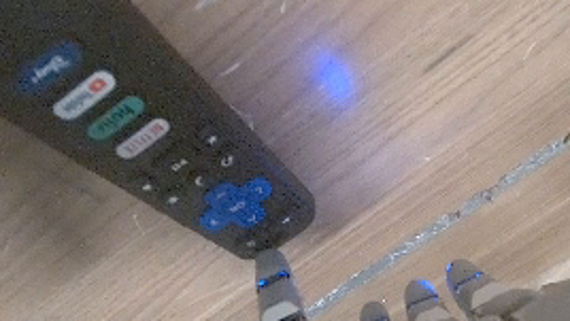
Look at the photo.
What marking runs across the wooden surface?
A rough, silvery-grey line runs diagonally across the wood.

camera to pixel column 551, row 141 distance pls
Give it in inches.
Approximately 10.7 in.

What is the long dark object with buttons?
A TV remote

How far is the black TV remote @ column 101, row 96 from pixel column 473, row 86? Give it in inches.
Approximately 6.0 in.

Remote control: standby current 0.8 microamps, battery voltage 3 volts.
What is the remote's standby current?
0.8 microamps

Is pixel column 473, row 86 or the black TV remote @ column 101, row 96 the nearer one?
The black TV remote @ column 101, row 96.

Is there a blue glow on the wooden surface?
Yes, there is.

